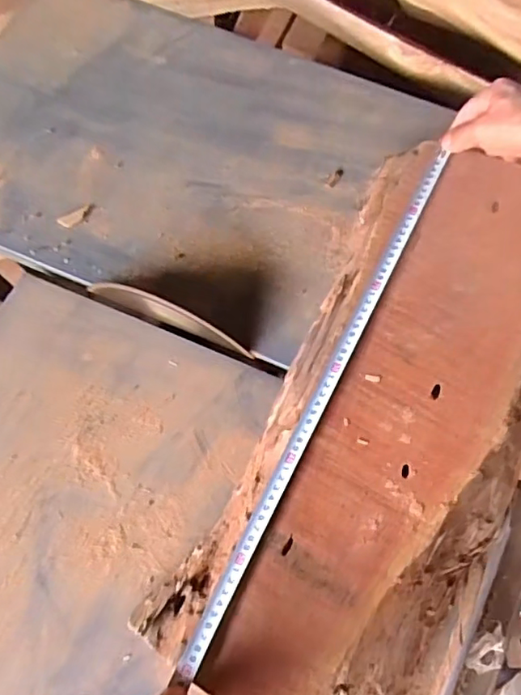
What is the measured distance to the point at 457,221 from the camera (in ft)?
1.956

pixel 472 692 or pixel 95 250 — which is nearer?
pixel 472 692

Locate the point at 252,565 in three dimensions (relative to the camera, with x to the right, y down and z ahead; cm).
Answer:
(-0.4, 19.4, 47.0)

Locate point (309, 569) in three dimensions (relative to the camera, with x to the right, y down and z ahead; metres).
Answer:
(0.044, 0.196, 0.461)

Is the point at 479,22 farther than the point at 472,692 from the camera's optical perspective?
Yes

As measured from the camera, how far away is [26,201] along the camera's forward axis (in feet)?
2.489

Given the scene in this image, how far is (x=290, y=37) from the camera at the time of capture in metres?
1.304

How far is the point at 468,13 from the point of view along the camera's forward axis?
82.8 cm

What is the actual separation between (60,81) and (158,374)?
454 mm

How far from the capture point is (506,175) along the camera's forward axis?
0.606 m

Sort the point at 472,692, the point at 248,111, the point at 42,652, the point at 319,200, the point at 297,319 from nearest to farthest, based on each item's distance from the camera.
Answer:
the point at 472,692
the point at 42,652
the point at 297,319
the point at 319,200
the point at 248,111

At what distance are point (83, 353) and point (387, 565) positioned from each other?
0.398 meters

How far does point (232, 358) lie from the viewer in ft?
2.049

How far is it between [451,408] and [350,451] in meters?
0.106

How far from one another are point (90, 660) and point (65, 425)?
0.783ft

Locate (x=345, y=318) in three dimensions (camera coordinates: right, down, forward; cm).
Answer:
(9.0, -2.4, 56.7)

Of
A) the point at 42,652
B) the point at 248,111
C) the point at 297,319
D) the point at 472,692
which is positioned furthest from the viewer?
the point at 248,111

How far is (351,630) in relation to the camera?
43.3 centimetres

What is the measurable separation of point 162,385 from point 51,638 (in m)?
0.267

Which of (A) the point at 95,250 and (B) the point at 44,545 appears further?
(A) the point at 95,250

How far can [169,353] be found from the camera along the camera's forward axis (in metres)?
0.639

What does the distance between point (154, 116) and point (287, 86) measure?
0.568 ft

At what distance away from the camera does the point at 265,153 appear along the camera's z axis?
0.735 m
